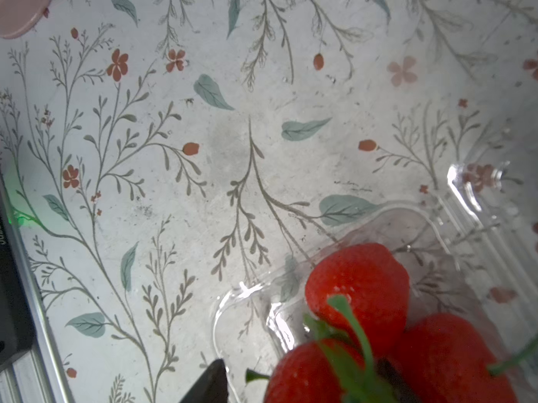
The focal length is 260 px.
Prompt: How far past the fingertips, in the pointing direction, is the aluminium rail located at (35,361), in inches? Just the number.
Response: 2.2

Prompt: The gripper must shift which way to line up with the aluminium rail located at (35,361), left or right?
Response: left

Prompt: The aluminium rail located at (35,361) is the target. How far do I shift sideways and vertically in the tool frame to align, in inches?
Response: left: 7.2; down: 2.7

